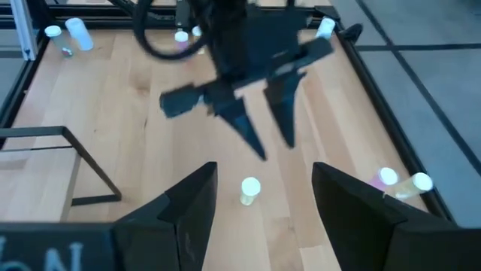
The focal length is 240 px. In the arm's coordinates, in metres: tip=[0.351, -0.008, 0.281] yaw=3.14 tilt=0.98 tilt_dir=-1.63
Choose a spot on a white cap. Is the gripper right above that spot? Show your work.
White cap: at (251, 184)
Going straight down, the gripper lands at: (232, 262)
Gap right in the picture: about 0.023 m
Gap up in the picture: about 0.092 m
Picture right, in the arm's axes = (cos(yaw), sin(yaw)) = (cos(3.14), sin(3.14)) = (-1.000, 0.002)
Picture up, in the arm's axes = (-sin(yaw), cos(yaw)) = (-0.002, -1.000)
Move = gap right * picture right + gap up * picture up = 0.023 * (-1.000, 0.002) + 0.092 * (-0.002, -1.000) = (-0.023, -0.092) m
Target = tip + move = (0.351, -0.008) + (-0.023, -0.092) = (0.328, -0.100) m
Length of the move = sqrt((-0.023)^2 + (-0.092)^2) = 0.095 m
Lined up (within 0.02 m)? 0.095 >= 0.02, so no
